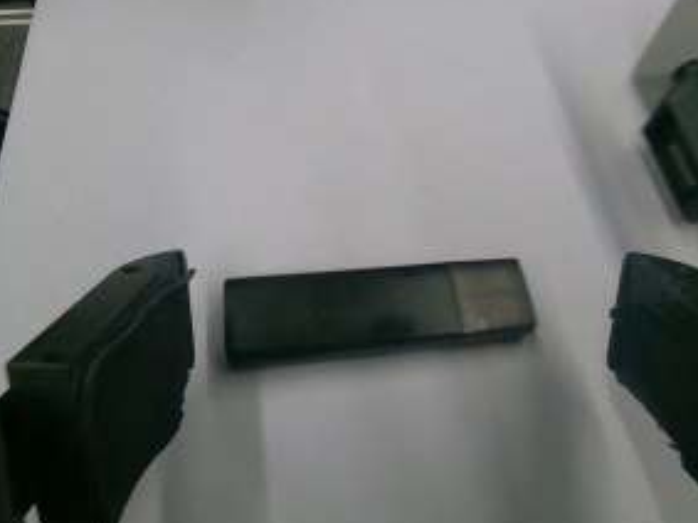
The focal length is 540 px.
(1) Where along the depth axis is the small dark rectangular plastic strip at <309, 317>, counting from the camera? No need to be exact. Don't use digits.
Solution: eleven centimetres
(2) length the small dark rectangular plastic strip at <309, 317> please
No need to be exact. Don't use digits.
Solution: six centimetres
